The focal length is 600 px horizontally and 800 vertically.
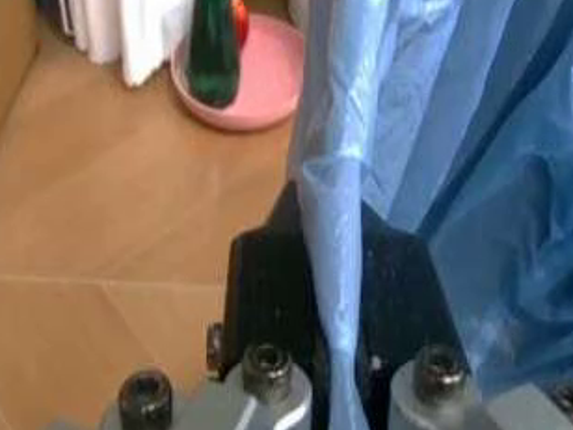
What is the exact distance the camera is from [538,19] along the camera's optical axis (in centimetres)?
18.2

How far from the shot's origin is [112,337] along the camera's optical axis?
61.7 centimetres

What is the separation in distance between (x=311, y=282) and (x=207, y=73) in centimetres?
72.4

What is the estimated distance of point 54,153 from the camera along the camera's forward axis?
2.553ft

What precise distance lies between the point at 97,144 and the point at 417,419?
0.759 m

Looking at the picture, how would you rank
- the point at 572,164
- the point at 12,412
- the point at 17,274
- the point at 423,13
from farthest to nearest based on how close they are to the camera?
the point at 17,274, the point at 12,412, the point at 572,164, the point at 423,13

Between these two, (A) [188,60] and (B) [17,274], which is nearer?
(B) [17,274]

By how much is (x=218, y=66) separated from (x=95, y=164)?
0.620ft

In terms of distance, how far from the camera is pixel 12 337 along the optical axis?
0.610 meters

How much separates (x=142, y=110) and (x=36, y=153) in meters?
0.148

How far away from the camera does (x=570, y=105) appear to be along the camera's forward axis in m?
0.192

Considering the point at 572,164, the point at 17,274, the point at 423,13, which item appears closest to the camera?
the point at 423,13

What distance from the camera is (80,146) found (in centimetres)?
78.7

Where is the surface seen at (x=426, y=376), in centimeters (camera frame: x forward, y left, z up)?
(9.0, -2.1, -1.8)

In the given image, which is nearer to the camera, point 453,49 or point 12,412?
point 453,49

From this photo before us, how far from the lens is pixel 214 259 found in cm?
68.5

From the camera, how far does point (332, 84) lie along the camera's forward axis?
11.4 cm

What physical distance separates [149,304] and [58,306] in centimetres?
9.8

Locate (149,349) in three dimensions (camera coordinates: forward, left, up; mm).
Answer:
(611, 141, -103)

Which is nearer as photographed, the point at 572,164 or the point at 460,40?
the point at 460,40

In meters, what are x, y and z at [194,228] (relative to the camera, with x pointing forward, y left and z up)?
(0.711, 0.110, -0.012)

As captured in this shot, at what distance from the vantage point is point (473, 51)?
175 millimetres

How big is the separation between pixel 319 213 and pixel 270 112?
70.7 centimetres
